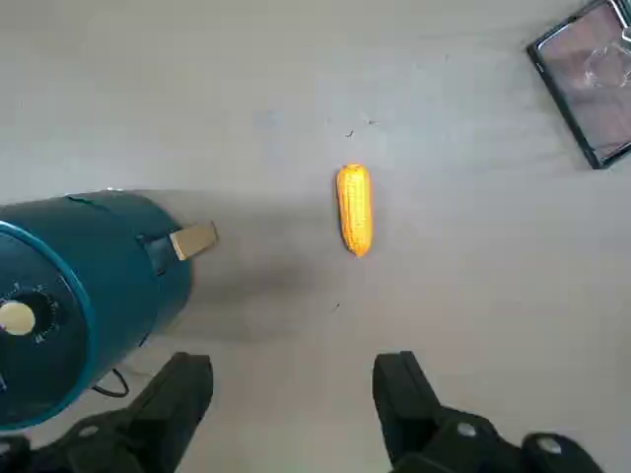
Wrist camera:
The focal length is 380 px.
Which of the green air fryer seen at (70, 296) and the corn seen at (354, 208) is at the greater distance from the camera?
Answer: corn
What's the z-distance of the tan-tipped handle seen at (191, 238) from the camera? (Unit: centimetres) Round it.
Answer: 50
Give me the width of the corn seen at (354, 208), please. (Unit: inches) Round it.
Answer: 2
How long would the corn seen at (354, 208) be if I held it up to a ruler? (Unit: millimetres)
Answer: 133
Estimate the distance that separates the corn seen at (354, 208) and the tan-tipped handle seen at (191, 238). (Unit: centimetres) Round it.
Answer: 23
